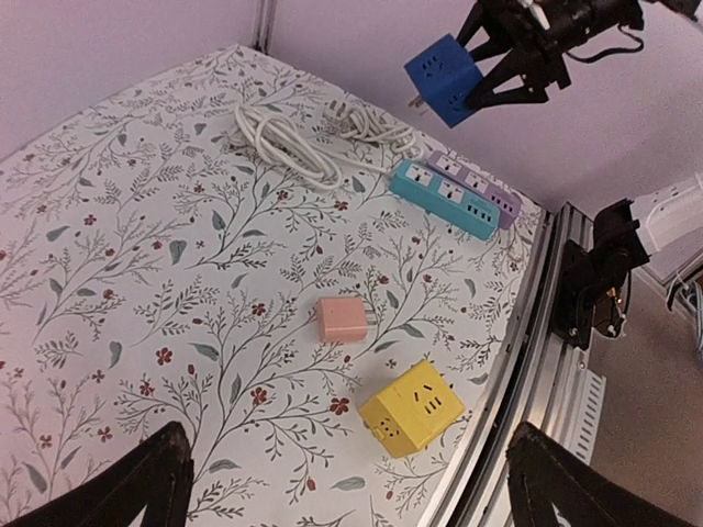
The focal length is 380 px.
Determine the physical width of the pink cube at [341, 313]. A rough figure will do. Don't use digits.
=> Two inches
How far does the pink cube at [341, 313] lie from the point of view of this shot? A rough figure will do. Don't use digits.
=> Fourteen inches
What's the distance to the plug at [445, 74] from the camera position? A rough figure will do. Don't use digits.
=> Twelve inches
